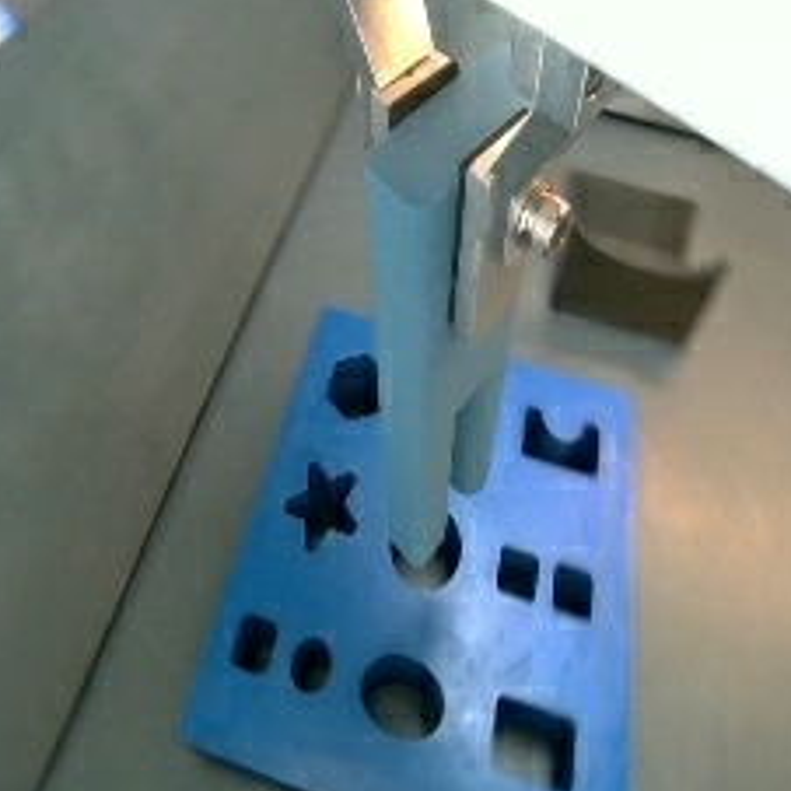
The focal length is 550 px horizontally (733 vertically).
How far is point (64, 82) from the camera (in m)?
0.365
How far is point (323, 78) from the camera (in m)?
0.575
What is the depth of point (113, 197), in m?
0.383
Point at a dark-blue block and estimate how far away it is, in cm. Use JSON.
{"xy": [519, 670], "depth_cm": 30.0}
